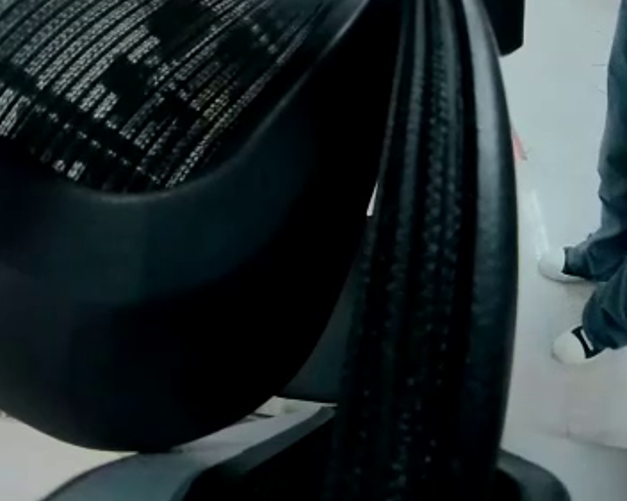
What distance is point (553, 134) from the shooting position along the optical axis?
91.3 cm

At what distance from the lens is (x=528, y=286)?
0.765 meters

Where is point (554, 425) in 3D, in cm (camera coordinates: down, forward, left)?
(55.2, 52.7, -74.2)

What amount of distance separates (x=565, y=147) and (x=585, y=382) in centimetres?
101.7

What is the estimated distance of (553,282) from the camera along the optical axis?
2.355 ft

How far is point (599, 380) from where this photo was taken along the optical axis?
1.649ft

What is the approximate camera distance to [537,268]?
2.527ft

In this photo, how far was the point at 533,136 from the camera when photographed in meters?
0.966

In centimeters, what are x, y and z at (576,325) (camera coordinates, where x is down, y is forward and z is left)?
(24.0, 61.8, -87.6)

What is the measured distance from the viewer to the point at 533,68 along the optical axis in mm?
1097

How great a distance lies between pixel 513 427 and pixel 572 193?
0.951 meters

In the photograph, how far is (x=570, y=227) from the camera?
2.453 feet

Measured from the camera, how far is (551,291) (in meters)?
0.711

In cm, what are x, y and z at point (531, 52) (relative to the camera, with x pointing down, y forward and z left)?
(-129.9, 114.4, -126.5)

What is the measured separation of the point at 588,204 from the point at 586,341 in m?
0.578
